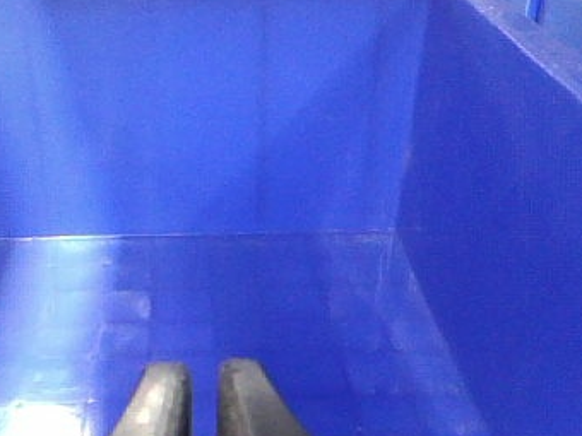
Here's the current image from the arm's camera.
### For the log: distance between the spot at pixel (x=320, y=91) and the spot at pixel (x=233, y=0)? Measure in cm. Roughly is fine. Answer in JSON.
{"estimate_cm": 8}

### Say which is more distant from the camera: the spot at pixel (x=416, y=82) or the spot at pixel (x=197, y=406). Answer in JSON.
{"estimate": "spot at pixel (x=416, y=82)"}

### Report the depth value at the spot at pixel (x=427, y=175). Measure in cm. Roughly is fine. Answer in JSON.
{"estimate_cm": 49}

### Please tell me the depth of the spot at pixel (x=276, y=334) as seen from the camera. Measure in cm. Roughly is fine. Answer in JSON.
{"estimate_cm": 46}

### What's the z-distance of the spot at pixel (x=233, y=0) from the camera? Measure in cm. Roughly is fine. Answer in JSON.
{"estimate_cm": 47}

### How far does the spot at pixel (x=320, y=91) lie from the point of view of this shot? Measure in cm. Roughly is fine. Answer in JSON.
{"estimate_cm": 51}

### Depth reading at the spot at pixel (x=41, y=23)? Measure in cm. Roughly is fine. Answer in JSON.
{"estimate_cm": 46}

